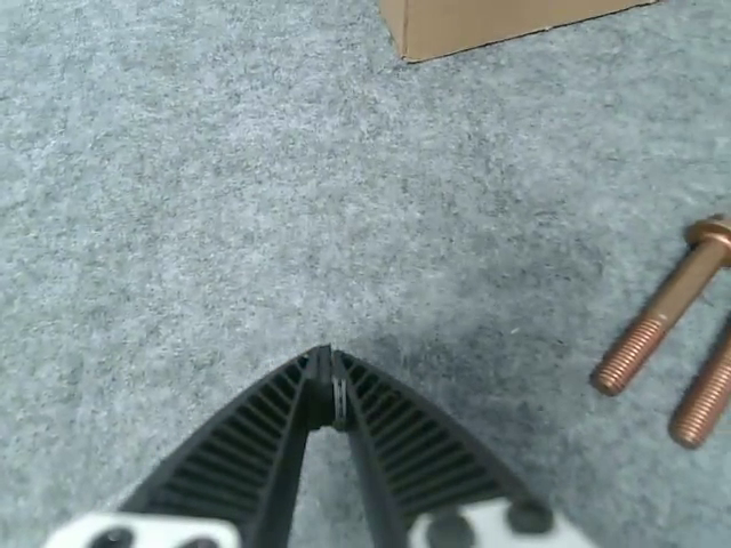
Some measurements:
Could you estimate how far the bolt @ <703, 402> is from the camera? around 6.1 inches
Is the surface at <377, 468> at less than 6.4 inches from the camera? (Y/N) Y
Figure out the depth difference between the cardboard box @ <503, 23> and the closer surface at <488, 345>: around 2.0 inches
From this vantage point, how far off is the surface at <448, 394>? around 6.5 inches
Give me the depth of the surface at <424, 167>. around 8.0 inches
